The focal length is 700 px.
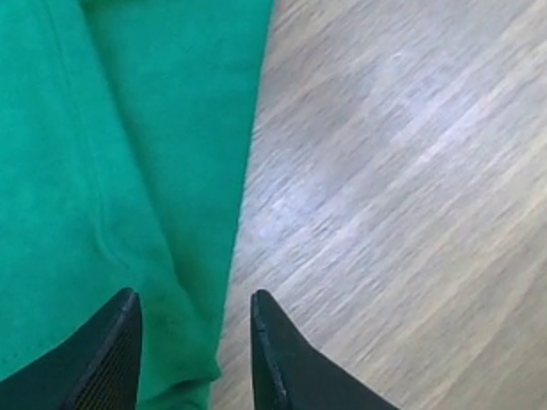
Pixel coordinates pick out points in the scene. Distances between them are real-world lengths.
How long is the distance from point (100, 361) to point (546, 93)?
0.483 feet

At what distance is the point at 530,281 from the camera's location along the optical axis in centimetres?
19.9

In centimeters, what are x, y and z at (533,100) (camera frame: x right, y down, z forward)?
(7.0, -2.8, 19.5)

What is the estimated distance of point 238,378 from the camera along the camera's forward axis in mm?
179

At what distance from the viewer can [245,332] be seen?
17.9 cm

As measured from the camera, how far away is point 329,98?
0.590 ft

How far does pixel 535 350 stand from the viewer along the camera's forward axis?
0.201m

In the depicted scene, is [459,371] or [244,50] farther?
[459,371]

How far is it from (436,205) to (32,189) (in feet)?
0.342

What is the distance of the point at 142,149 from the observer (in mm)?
166

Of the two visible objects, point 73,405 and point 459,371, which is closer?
point 73,405

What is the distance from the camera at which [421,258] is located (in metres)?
0.190

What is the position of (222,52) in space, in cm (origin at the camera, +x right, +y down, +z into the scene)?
(-1.2, -3.7, 16.9)

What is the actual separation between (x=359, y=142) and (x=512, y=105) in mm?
45

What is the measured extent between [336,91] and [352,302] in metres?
0.055

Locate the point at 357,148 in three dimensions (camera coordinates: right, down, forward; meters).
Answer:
(0.022, -0.015, 0.183)

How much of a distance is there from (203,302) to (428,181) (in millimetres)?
68

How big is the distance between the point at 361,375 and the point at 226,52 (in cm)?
9.2

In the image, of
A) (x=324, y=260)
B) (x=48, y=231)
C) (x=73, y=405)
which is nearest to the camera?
(x=73, y=405)

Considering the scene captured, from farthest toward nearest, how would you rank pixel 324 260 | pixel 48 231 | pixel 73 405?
1. pixel 324 260
2. pixel 48 231
3. pixel 73 405

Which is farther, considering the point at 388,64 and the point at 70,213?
the point at 388,64

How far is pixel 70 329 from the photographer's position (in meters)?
0.165

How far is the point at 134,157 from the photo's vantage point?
0.540ft
